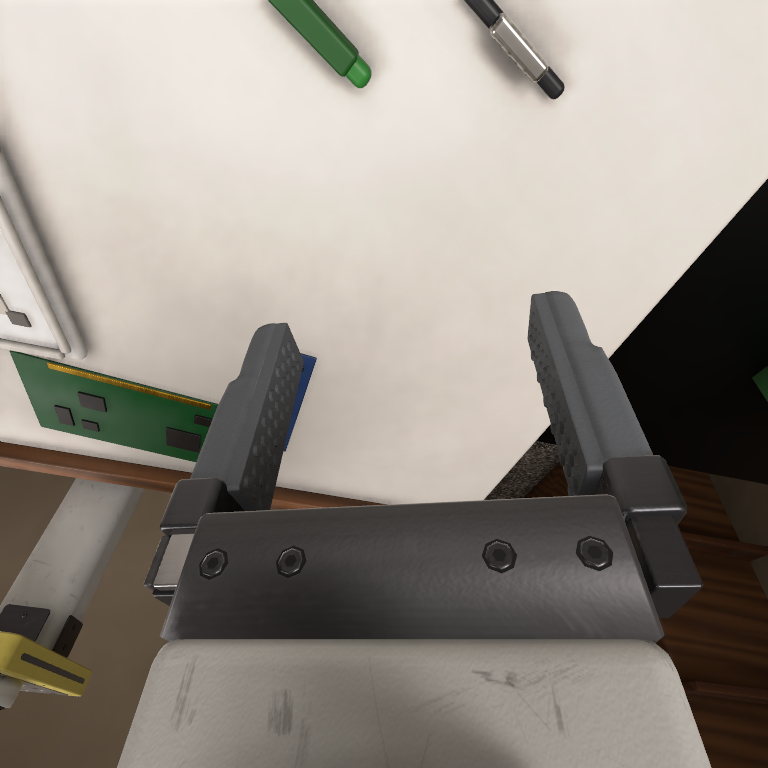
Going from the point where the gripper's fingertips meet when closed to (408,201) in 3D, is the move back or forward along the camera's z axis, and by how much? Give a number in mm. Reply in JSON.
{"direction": "forward", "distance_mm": 200}

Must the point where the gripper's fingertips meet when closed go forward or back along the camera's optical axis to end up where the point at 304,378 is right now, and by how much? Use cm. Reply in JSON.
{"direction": "forward", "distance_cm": 35.6}

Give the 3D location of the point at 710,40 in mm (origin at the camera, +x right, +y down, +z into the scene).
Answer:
(185, -195, 247)

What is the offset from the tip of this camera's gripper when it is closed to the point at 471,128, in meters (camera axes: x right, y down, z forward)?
(0.051, -0.153, 0.160)

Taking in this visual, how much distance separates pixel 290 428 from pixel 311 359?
13.7cm

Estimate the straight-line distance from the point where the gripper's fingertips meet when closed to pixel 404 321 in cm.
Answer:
29.2

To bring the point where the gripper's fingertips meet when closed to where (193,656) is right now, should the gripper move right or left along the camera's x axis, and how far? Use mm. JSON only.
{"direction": "left", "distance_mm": 33}

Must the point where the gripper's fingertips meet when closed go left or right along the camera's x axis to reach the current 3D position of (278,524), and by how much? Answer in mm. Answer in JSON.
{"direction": "left", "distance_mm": 25}

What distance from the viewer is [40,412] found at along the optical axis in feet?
1.88

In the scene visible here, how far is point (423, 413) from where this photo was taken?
0.52 metres

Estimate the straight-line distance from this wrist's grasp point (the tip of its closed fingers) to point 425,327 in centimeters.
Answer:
29.7

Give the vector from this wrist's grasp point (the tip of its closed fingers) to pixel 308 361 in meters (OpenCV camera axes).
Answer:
(-0.088, -0.008, 0.335)

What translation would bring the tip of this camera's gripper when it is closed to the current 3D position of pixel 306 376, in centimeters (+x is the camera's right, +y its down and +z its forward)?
(-9.3, 0.8, 35.4)

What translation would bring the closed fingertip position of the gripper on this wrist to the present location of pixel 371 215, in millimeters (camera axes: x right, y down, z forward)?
(-17, -115, 210)

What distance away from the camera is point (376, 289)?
392 millimetres

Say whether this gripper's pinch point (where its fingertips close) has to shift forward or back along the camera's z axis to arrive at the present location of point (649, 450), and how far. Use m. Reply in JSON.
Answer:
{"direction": "back", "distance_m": 0.048}

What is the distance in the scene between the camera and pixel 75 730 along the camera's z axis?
1.38 metres

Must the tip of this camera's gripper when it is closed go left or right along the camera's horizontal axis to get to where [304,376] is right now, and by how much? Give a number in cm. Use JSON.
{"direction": "left", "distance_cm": 9.5}
